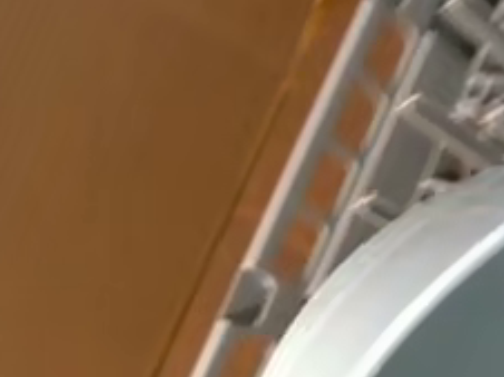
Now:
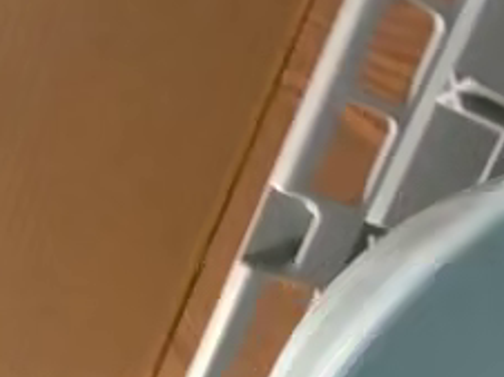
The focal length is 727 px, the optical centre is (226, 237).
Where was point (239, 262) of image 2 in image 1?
[220, 319]
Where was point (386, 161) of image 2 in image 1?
[321, 252]
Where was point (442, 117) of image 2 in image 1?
[355, 226]
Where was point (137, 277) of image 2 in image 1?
[112, 366]
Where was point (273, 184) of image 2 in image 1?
[245, 264]
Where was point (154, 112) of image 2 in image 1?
[136, 231]
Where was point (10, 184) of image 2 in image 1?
[20, 280]
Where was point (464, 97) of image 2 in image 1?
[372, 203]
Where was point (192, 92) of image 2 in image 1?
[166, 217]
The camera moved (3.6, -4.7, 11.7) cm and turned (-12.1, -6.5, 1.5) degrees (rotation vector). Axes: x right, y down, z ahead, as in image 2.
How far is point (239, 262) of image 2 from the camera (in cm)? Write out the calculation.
Same point in image 1: (220, 319)
Lens distortion: small
Corrected for the turn = (220, 319) rotated by (12.1, 6.5, -1.5) degrees = (303, 164)
Shift in y = 164 - 262 = -98 px
Pixels from centre = 164 - 237 = -73 px
Depth = (focal length * move down - pixels from centre * move ahead) / shift = (727 * (-4.7) - (-73) * 11.7) / (-98) = (-3416.9 - (-854.1)) / (-98) = -2562.8 / (-98) = 26.2 cm
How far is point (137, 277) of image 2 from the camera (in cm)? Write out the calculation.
Same point in image 1: (112, 366)
Lens distortion: small
Corrected for the turn = (112, 366) rotated by (12.1, 6.5, -1.5) degrees = (198, 212)
Shift in y = 212 - 277 = -65 px
Pixels from centre = 212 - 237 = -25 px
Depth = (focal length * move down - pixels from centre * move ahead) / shift = (727 * (-4.7) - (-25) * 11.7) / (-65) = (-3416.9 - (-292.5)) / (-65) = -3124.4 / (-65) = 48.1 cm
